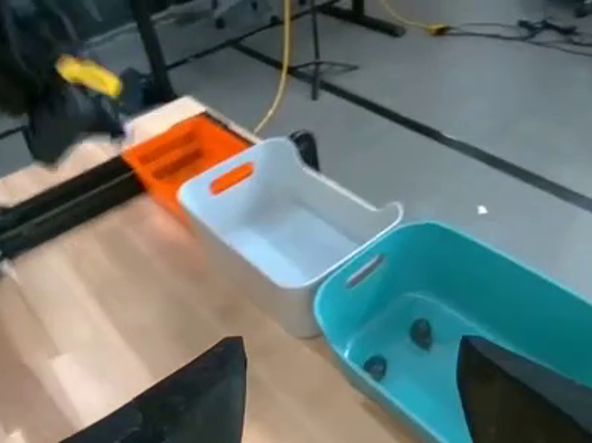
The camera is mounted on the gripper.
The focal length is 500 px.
Q: How far off are the gripper fingertips from the teal tray at pixel (578, 341) (meters)? Leave out the unit.
A: 0.322
